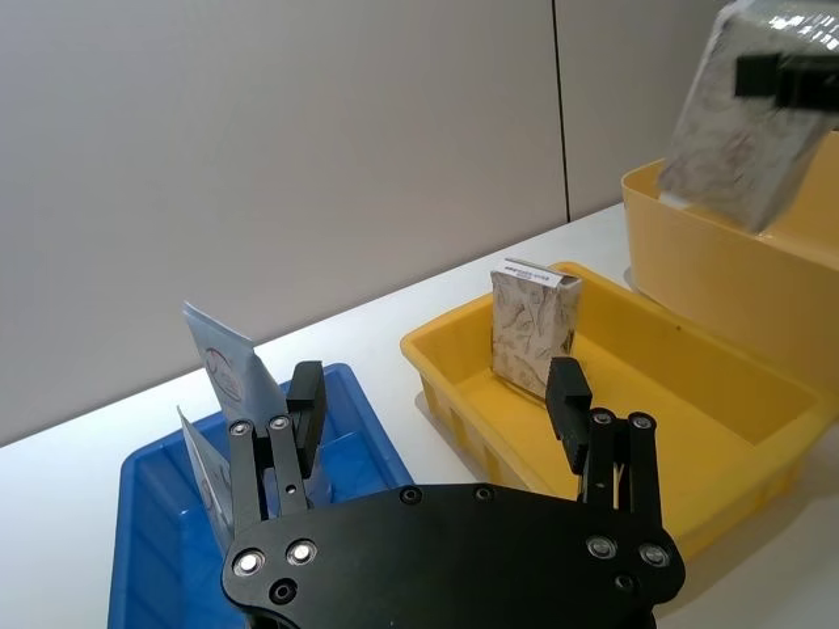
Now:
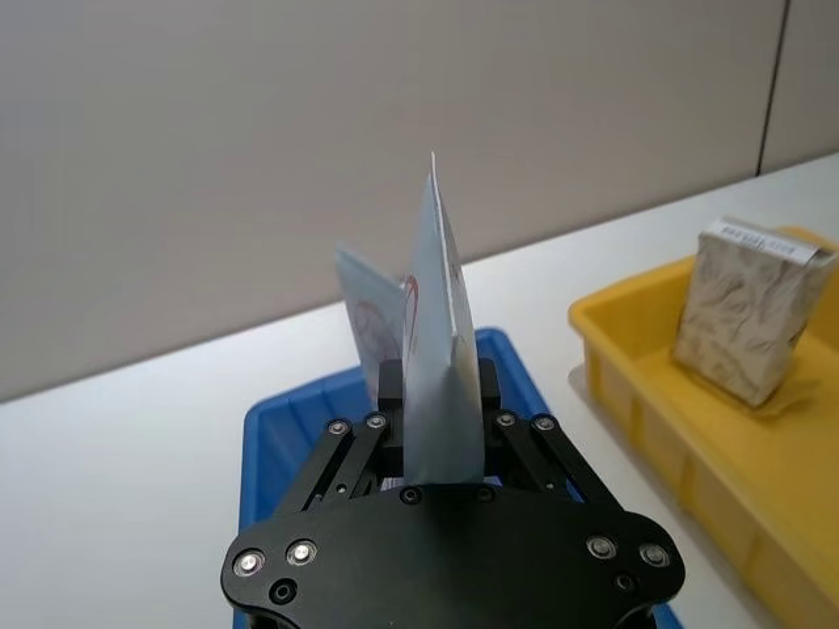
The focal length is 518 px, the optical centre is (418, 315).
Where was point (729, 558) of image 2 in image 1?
hidden
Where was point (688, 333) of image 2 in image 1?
[499, 351]
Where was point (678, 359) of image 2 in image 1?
[497, 373]
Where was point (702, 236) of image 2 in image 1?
[492, 273]
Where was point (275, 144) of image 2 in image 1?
[141, 221]
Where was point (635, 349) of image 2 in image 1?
[463, 369]
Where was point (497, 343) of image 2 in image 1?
[342, 375]
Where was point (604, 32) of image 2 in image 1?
[423, 117]
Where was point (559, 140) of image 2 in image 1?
[398, 204]
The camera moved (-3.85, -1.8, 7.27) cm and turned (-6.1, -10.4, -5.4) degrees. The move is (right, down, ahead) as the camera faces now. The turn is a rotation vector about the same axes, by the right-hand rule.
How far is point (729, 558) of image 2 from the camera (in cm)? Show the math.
In image 1: hidden, so can't triangulate
Estimated depth ≈ 27.3 cm
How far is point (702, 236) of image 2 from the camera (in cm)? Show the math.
In image 1: (492, 273)
Lens distortion: small
With the camera's turn undone = (492, 273) rotated by (6.1, 10.4, 5.4) degrees = (600, 226)
Parallax in x = 600 − 702 = -102 px
Pixels from centre = 600 − 418 = 182 px
Depth = (focal length × move right − pixels from centre × move ahead) / parallax = (518 × (-3.85) − 182 × 7.27) / (-102) = (-1994.3 − 1323.14) / (-102) = -3317.44 / (-102) = 32.5 cm
